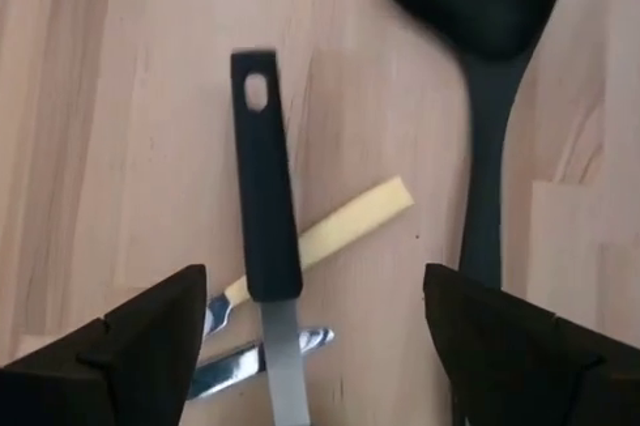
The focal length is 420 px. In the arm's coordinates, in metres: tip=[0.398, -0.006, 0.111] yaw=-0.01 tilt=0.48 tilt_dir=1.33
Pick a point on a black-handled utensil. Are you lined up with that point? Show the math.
Black-handled utensil: pixel (268, 220)
Spot straight below the gripper: (278, 276)
Error right in the picture ≈ -0.005 m
Error up in the picture ≈ 0.026 m
Picture right, in the arm's axes = (cos(yaw), sin(yaw)) = (cos(-0.01), sin(-0.01)) = (1.000, -0.010)
Picture up, in the arm's axes = (-sin(yaw), cos(yaw)) = (0.010, 1.000)
Move = error right * picture right + error up * picture up = -0.005 * (1.000, -0.010) + 0.026 * (0.010, 1.000) = (-0.005, 0.026) m
New position = tip + move = (0.398, -0.006) + (-0.005, 0.026) = (0.393, 0.020) m
Distance to move = sqrt((-0.005)^2 + 0.026^2) = 0.026 m
Lined up (within 0.02 m)? 0.026 >= 0.02, so no
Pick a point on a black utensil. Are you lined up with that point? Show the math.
Black utensil: pixel (486, 11)
Spot straight below the gripper: (278, 276)
Error right in the picture ≈ 0.110 m
Error up in the picture ≈ 0.138 m
Picture right, in the arm's axes = (cos(yaw), sin(yaw)) = (cos(-0.01), sin(-0.01)) = (1.000, -0.010)
Picture up, in the arm's axes = (-sin(yaw), cos(yaw)) = (0.010, 1.000)
Move = error right * picture right + error up * picture up = 0.110 * (1.000, -0.010) + 0.138 * (0.010, 1.000) = (0.111, 0.137) m
New position = tip + move = (0.398, -0.006) + (0.111, 0.137) = (0.509, 0.131) m
Distance to move = sqrt(0.111^2 + 0.137^2) = 0.176 m
Lined up (within 0.02 m)? 0.176 >= 0.02, so no
